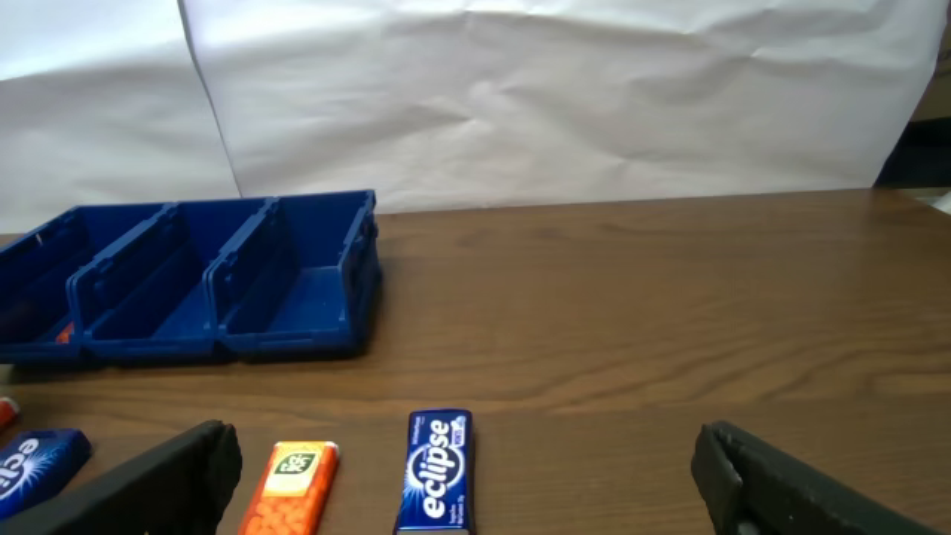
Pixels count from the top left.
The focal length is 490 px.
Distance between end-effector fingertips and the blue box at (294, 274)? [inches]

16.7 in.

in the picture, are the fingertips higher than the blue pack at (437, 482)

Yes.

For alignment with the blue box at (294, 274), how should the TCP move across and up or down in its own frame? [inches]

Left 7.2 in, down 6.2 in.

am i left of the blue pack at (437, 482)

No.

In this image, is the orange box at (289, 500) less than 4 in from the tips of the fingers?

No.

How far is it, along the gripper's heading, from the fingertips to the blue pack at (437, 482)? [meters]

0.100 m.

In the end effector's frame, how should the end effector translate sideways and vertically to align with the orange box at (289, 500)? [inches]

Left 3.9 in, down 6.1 in.

